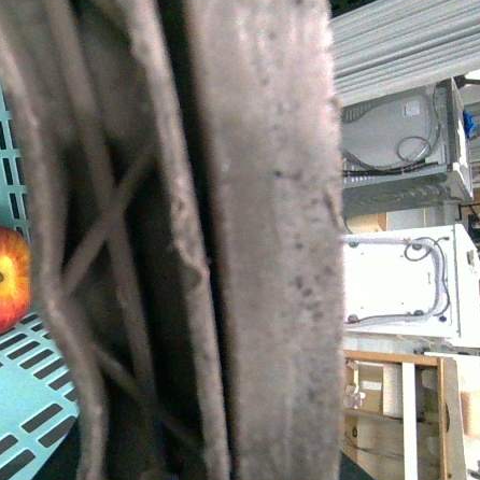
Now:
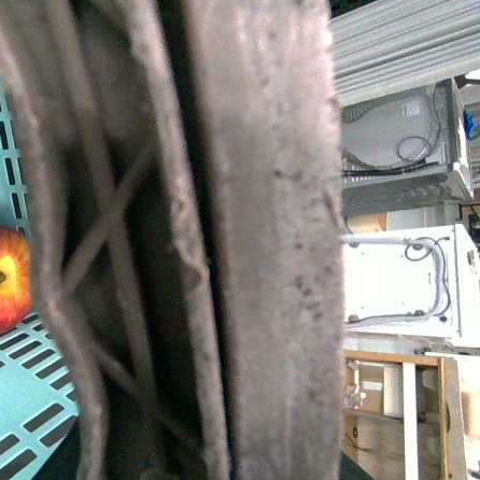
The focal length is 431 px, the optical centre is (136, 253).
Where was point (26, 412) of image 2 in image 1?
[24, 413]
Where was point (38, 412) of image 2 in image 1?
[36, 413]
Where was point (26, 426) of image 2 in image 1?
[24, 427]
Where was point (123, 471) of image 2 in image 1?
on the gripper
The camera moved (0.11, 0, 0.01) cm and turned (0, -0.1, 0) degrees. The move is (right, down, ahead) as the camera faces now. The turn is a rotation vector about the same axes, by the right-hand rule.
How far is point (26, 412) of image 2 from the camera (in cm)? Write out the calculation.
Match in image 1: (24, 413)
Lens distortion: small
With the camera's turn undone = (24, 413) rotated by (0, 0.1, 0) degrees = (25, 413)
Shift in x = 25 - 26 = -1 px, too small to triangulate
Depth ≈ 22.9 cm
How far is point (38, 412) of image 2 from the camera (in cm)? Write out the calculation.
Match in image 1: (36, 413)
Lens distortion: small
With the camera's turn undone = (36, 413) rotated by (0, 0.1, 0) degrees = (37, 413)
Shift in x = 37 - 38 = -1 px, too small to triangulate
Depth ≈ 22.9 cm
